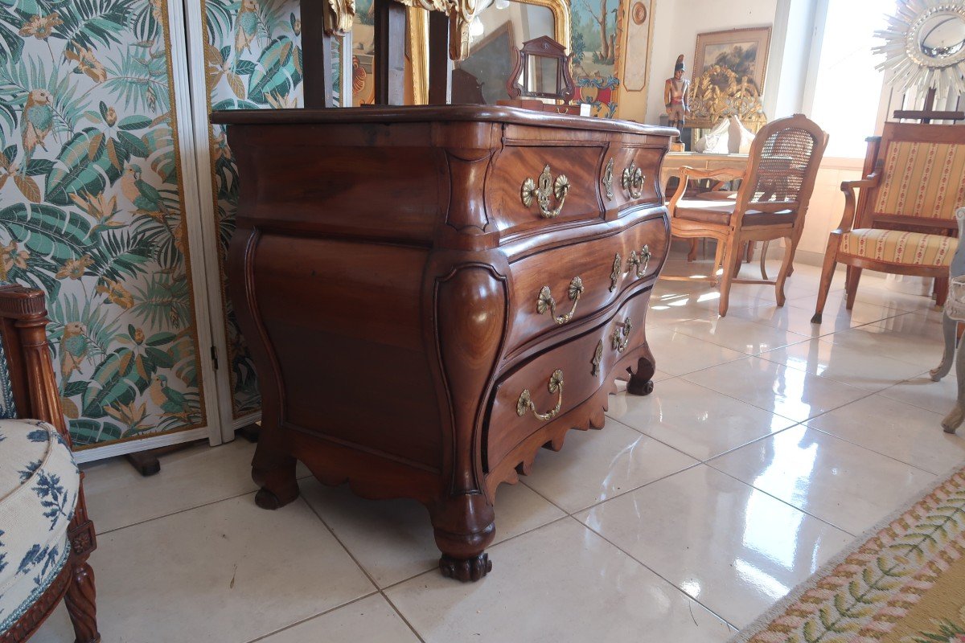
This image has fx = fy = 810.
Q1. The length of the upholstered seat cushion @ <899, 247> is what?
A1. 0.49 m

Q2. Can you tell how far the upholstered seat cushion @ <899, 247> is from the camera?
A2. 3.43 m

